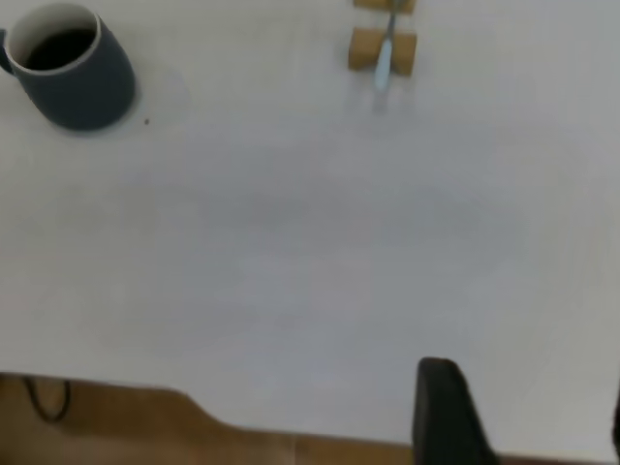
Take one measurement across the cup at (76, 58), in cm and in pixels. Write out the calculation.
Actual size ≈ 9.0 cm
Edges: (31, 99), (109, 30)
Size in the image = sqrt((109 - 31)^2 + (99 - 30)^2) = 104 px
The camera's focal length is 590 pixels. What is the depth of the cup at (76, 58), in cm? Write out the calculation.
Distance from the camera = focal length * actual size / size in the image = 590 * 9.0 / 104 = 51.1 cm
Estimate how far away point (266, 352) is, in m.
0.472
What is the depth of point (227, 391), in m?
0.462
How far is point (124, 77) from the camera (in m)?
0.538
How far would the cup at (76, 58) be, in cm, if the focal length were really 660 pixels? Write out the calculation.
Distance from the camera = focal length * actual size / size in the image = 660 * 9.0 / 104 = 57.1 cm
